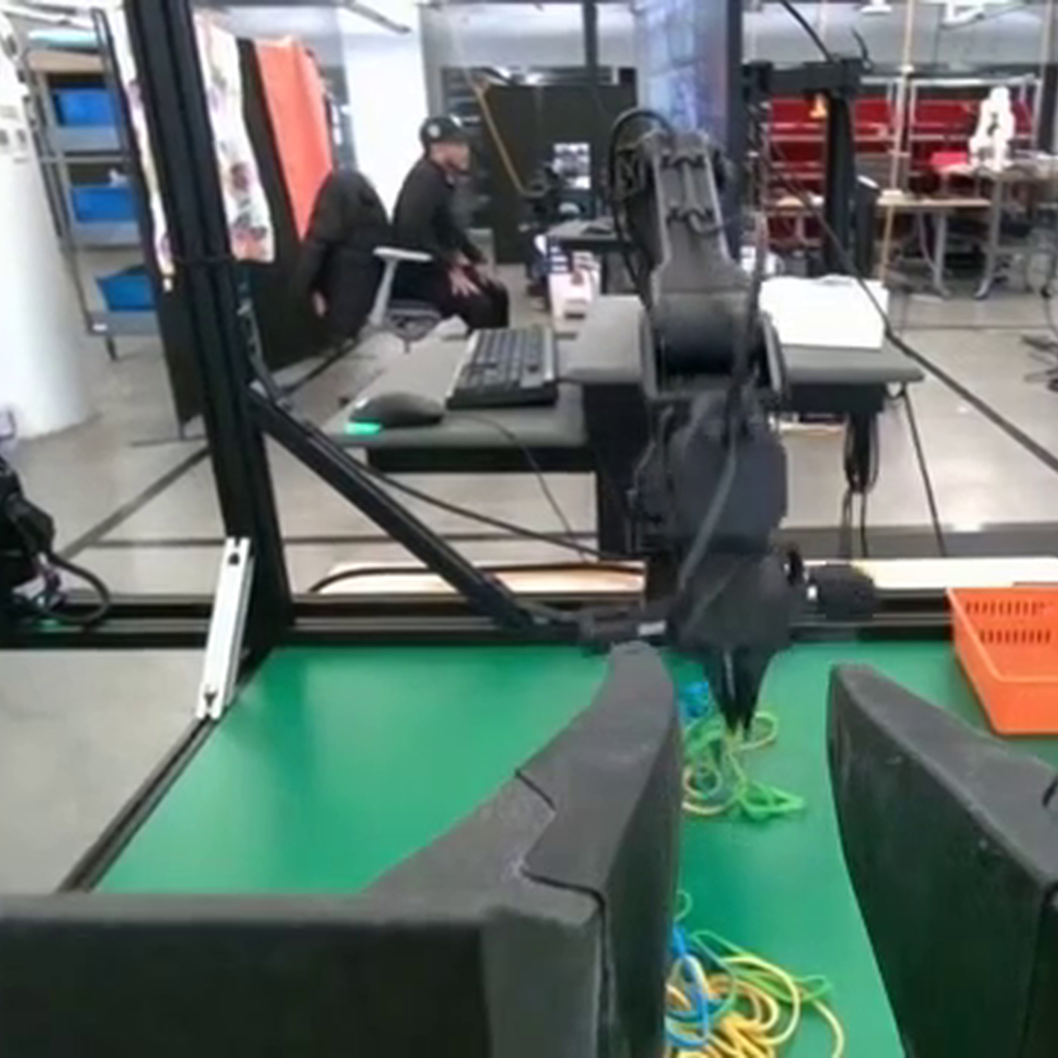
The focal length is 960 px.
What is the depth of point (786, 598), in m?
0.523
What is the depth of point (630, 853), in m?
0.067
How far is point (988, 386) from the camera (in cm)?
470.8
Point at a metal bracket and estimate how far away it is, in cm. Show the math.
Pixel: (239, 562)
Edges: (211, 717), (241, 538)
Size in the image = sqrt((241 - 211)^2 + (717 - 538)^2) = 181 px
Real size ≈ 14.7 cm
Distance = focal length * real size / size in the image = 960 * 14.7 / 181 = 78.0 cm
